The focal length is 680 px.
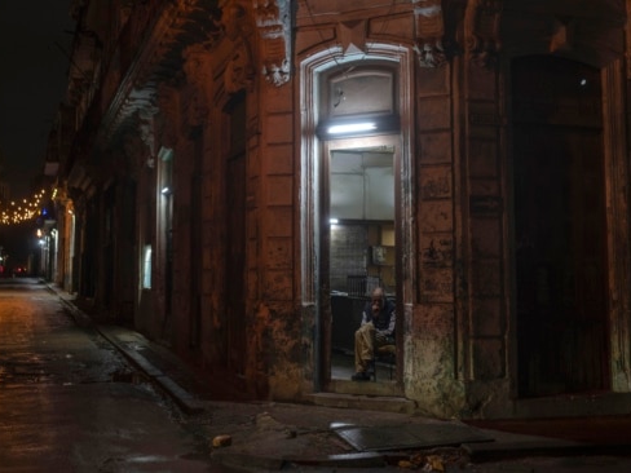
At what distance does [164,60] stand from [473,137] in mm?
7288

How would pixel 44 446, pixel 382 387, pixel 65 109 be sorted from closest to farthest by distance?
pixel 44 446 → pixel 382 387 → pixel 65 109

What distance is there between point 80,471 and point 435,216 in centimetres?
470

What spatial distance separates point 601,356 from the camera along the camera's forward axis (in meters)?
8.61

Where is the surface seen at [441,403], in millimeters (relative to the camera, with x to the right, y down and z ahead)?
(1486, 1973, 7976)

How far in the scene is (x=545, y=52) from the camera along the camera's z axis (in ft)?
28.4

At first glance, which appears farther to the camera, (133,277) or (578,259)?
(133,277)

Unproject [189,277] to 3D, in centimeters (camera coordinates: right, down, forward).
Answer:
(-249, 81, 1360)

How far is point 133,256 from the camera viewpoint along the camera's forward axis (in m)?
21.3

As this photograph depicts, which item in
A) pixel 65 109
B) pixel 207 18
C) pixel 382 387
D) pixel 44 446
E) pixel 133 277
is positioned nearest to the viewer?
pixel 44 446

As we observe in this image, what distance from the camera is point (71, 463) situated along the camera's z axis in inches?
257

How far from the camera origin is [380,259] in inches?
488

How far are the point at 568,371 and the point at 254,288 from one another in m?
4.31

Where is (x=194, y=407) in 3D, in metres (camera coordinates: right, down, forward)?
(-1.54, 2.19, 8.77)

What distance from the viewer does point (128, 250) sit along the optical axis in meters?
21.5

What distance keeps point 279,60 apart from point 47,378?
6693 mm

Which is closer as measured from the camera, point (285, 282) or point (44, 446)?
point (44, 446)

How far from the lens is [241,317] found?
35.3ft

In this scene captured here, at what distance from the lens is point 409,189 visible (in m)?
8.35

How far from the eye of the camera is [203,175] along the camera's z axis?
41.7 ft

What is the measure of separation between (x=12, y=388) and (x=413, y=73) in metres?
7.59

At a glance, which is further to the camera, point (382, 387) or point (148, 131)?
point (148, 131)

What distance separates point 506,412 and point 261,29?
5.85 metres
